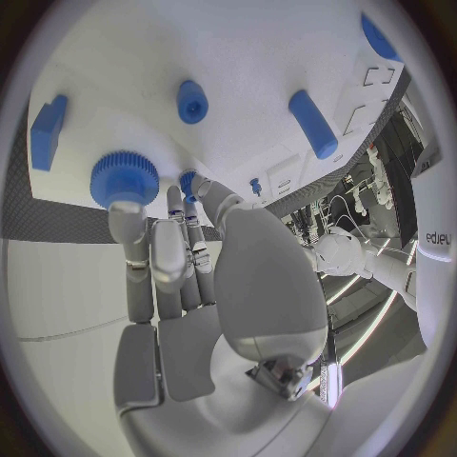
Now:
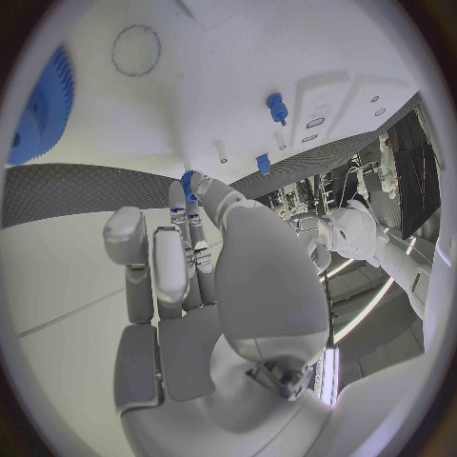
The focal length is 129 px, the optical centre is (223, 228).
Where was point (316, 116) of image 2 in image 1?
[284, 180]
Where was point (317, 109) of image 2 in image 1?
[282, 177]
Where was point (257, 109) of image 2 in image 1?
[244, 187]
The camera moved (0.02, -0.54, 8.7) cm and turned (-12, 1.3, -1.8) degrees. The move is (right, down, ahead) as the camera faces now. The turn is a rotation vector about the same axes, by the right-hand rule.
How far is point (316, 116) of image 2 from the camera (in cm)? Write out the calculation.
Same point in image 1: (284, 180)
Lens distortion: too large to triangulate
Estimated depth ≈ 9.8 cm
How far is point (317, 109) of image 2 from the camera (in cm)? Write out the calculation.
Same point in image 1: (282, 177)
Lens distortion: too large to triangulate
Estimated depth ≈ 8.7 cm
